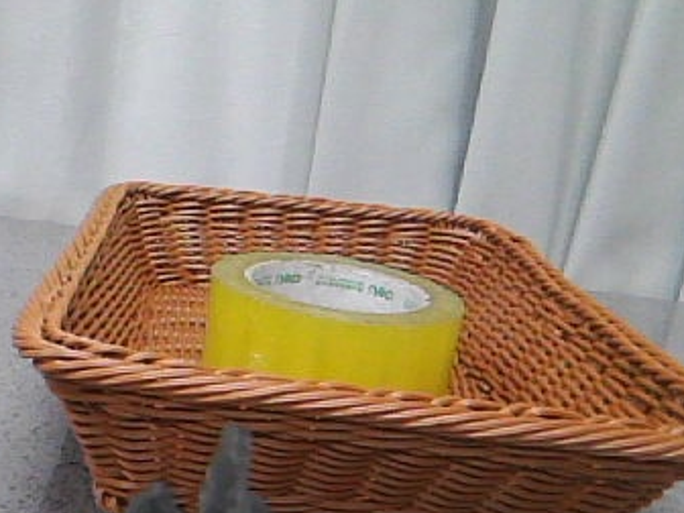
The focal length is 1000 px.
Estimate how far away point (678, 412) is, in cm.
35.1
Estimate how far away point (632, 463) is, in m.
0.307
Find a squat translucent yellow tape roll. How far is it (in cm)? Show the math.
Pixel: (302, 316)
Edge pixels: (210, 303), (458, 336)
Size in pixels = √((458 - 210)² + (336 - 303)²) = 250 px
Physical size ≈ 10.4 cm
Depth = focal length · physical size / size in pixels = 1000 · 10.4 / 250 = 41.6 cm
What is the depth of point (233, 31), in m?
0.737
